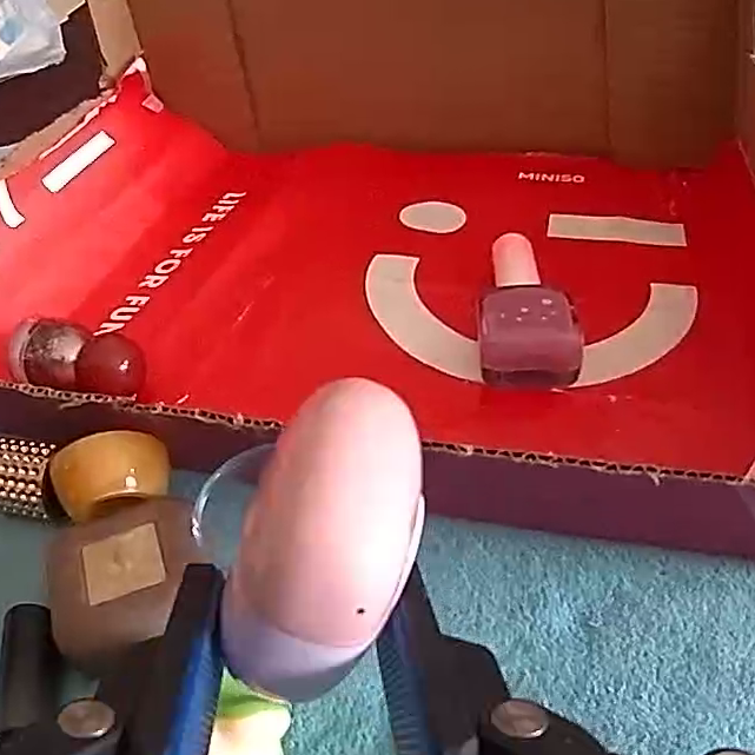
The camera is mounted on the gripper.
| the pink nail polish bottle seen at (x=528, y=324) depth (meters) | 0.22 |
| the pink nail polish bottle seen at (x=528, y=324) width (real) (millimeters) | 32 |
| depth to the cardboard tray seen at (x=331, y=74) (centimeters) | 38 |
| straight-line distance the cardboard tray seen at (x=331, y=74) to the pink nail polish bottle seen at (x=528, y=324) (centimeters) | 23 |
